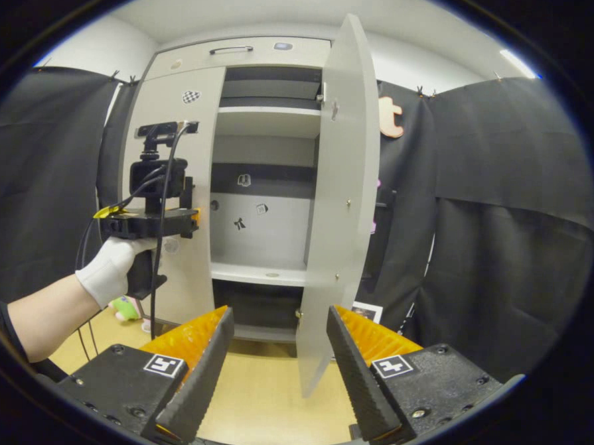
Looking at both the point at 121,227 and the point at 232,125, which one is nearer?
the point at 121,227

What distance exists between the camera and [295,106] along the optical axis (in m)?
0.66

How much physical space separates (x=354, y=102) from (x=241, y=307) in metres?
0.76

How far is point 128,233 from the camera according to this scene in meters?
0.18

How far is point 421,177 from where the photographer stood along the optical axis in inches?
39.44

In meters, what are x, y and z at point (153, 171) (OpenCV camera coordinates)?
(-0.167, -0.071, 0.203)

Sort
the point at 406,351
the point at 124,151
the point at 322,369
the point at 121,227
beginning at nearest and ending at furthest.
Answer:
the point at 406,351 → the point at 121,227 → the point at 322,369 → the point at 124,151

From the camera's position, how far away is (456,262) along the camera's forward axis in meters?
0.88

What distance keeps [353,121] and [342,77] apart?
0.360ft

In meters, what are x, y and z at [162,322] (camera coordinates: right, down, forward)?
(-0.435, 0.376, 0.525)

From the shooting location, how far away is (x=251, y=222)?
30.85 inches

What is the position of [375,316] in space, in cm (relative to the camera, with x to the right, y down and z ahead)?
(30.4, 39.5, 68.8)

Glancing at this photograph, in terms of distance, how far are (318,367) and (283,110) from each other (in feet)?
1.82

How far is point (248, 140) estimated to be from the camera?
69.5 cm

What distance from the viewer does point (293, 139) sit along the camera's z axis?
69.4 centimetres

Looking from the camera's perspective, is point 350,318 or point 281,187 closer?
point 350,318

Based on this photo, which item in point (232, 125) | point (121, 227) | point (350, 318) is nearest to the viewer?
point (350, 318)

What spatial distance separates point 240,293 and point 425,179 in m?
1.11

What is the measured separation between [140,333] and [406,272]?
4.480 ft

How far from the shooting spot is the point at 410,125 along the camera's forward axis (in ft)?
3.15

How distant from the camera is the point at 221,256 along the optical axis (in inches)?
29.03

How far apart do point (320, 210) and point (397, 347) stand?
322 mm

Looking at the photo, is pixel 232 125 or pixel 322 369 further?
pixel 232 125
